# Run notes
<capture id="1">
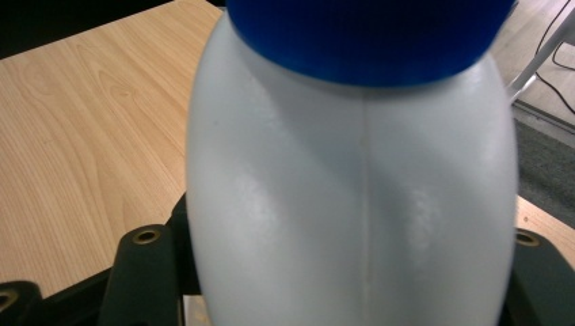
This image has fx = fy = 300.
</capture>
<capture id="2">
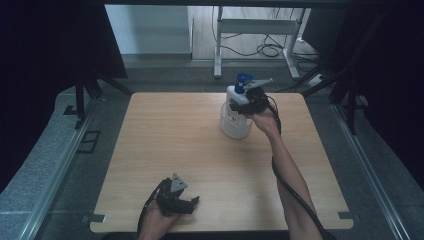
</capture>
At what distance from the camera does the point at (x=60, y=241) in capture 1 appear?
23.4 centimeters.
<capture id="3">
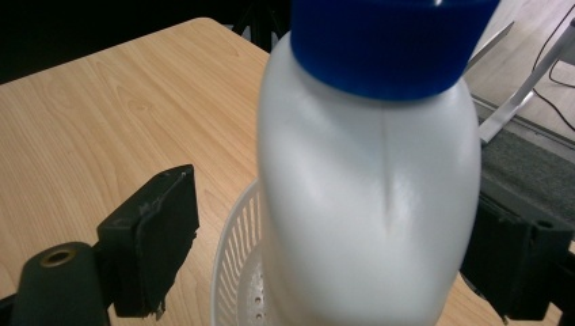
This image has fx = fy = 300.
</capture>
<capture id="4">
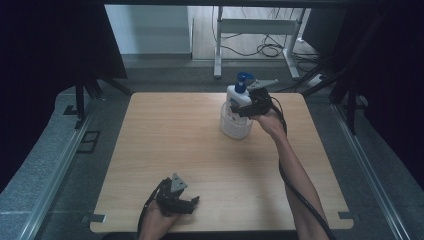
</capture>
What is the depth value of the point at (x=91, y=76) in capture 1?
35.7 centimeters.
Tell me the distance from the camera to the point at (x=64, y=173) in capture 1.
27.3 centimeters.
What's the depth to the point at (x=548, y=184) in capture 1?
99.7 centimeters.
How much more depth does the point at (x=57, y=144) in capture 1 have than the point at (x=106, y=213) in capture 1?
4.4 centimeters.
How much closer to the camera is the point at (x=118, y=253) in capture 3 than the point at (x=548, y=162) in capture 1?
98.7 centimeters.
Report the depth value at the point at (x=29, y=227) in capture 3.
26.1 centimeters.
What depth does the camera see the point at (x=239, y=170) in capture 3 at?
30.5 centimeters.
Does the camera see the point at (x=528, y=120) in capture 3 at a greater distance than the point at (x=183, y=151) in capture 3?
Yep.
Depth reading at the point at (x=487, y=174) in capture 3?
106.7 centimeters.
